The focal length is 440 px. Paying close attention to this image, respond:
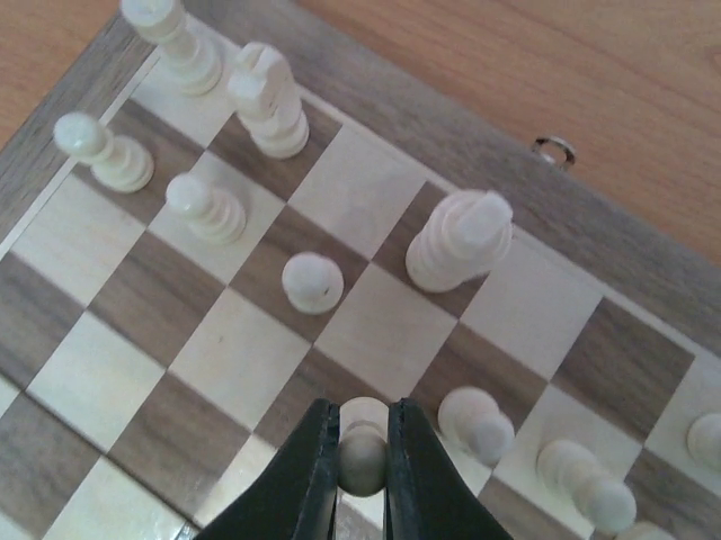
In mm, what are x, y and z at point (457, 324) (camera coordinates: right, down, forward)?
(28, 16, 127)

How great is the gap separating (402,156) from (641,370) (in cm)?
9.2

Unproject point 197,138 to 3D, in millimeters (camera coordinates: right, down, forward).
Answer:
(-50, -40, 135)

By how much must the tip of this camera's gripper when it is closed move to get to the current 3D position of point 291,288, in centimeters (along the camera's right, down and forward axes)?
(-1.8, -2.8, 0.8)

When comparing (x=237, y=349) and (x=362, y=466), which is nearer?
(x=362, y=466)

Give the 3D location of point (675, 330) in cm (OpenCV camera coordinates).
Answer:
(9.0, 1.8, 12.5)

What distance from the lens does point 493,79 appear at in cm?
16.1

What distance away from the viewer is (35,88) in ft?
0.542

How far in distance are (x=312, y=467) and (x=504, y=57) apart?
0.158 meters

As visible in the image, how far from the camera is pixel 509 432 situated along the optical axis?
98 millimetres

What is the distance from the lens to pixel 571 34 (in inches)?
6.40

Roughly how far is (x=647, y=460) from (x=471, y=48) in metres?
0.146

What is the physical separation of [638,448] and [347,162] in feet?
0.380

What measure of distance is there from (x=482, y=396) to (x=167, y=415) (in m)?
0.088

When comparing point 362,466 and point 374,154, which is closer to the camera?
point 362,466

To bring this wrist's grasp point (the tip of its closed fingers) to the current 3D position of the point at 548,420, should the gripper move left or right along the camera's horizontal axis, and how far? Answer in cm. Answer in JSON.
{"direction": "right", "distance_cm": 5.1}

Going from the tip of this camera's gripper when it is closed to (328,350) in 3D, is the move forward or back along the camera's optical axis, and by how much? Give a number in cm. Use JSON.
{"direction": "forward", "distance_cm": 3.1}

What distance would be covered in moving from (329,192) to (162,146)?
0.054 meters

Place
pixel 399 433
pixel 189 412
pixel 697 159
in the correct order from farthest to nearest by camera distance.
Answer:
1. pixel 697 159
2. pixel 189 412
3. pixel 399 433

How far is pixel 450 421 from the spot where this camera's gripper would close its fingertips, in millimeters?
34

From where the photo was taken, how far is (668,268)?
0.417ft

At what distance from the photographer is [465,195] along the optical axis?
0.084 meters

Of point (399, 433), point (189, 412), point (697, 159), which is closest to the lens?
point (399, 433)

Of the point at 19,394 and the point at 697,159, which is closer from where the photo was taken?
the point at 19,394

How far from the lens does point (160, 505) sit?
0.122 meters

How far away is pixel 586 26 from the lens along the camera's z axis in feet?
0.534

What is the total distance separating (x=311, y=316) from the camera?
5.03 inches
